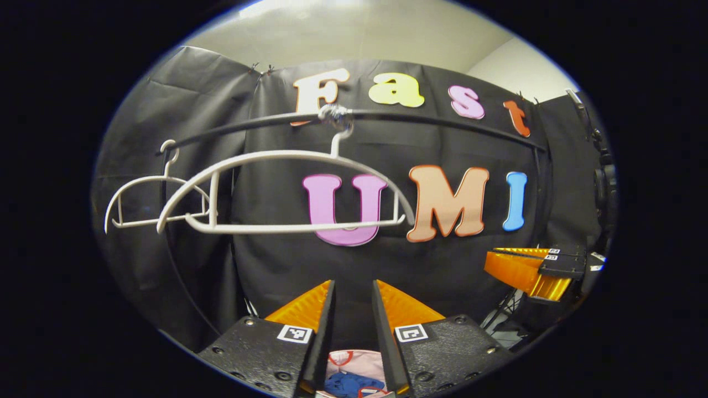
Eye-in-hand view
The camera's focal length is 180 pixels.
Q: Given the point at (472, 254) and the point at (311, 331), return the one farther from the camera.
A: the point at (472, 254)
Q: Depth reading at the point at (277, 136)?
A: about 66 cm
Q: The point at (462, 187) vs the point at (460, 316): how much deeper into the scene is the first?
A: about 45 cm
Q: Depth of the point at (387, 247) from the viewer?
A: about 57 cm
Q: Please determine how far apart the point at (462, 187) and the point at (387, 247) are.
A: about 35 cm
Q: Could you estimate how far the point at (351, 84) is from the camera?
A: about 62 cm
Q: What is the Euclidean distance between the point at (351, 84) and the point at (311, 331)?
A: about 87 cm
